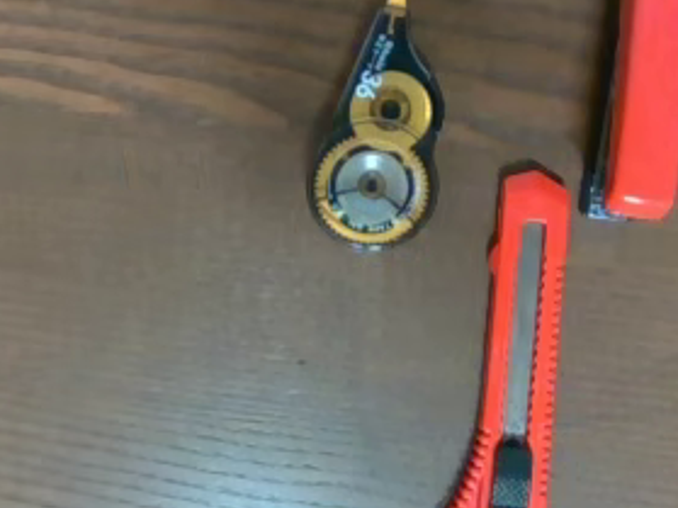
The point at 662,419 sits 29.4cm from the camera.
The point at 606,324 sits 29.6cm from the camera.
The point at 662,419 and the point at 292,134 are 17.2cm apart.
The estimated depth of the point at 518,312 from the camera is 28.8cm.
The camera is separated from the point at 292,134 by 30.2cm.
Along the camera's viewing axis, the point at 601,115 is 30.2cm out.
